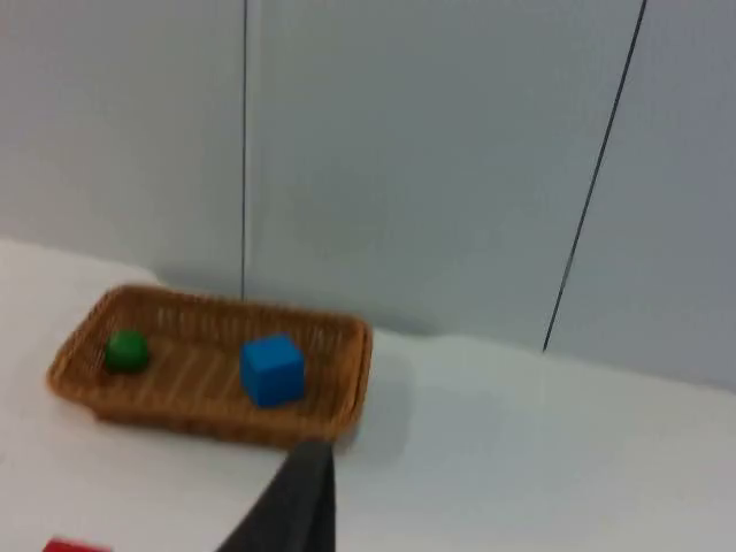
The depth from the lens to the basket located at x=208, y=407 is 63.2 centimeters.
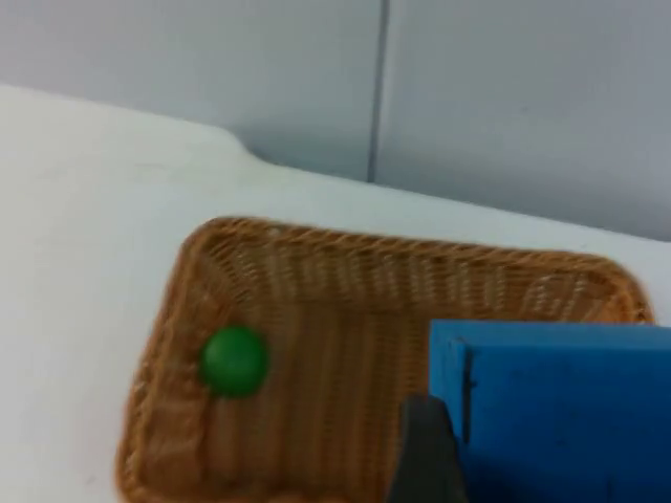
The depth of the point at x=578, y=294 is 41.6 centimeters.
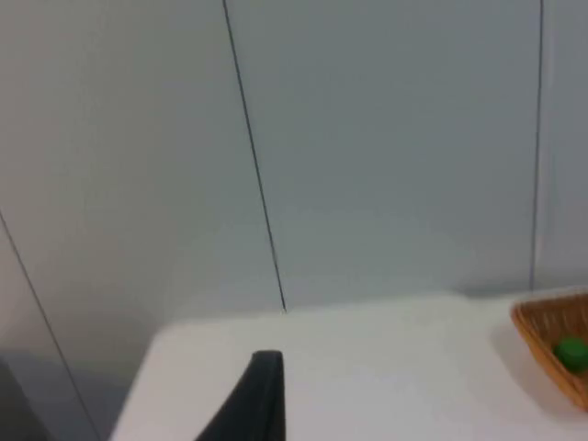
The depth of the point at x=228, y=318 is 92.9 centimeters.
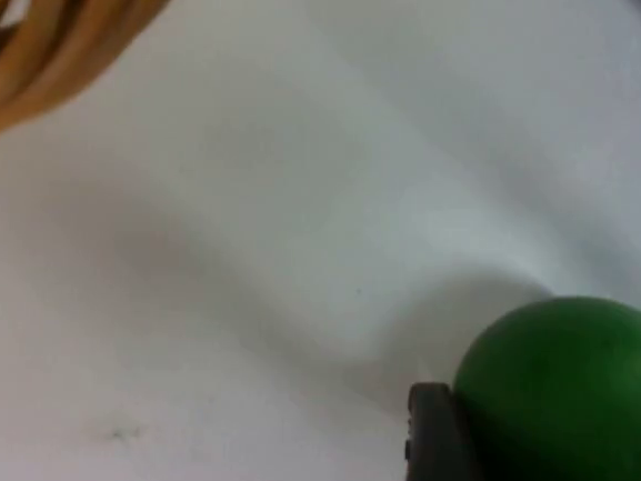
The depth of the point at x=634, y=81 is 14.0 centimeters.
